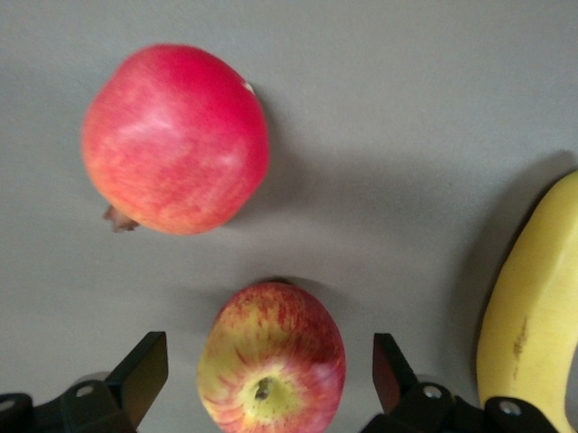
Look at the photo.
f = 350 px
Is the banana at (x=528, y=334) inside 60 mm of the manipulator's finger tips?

No.

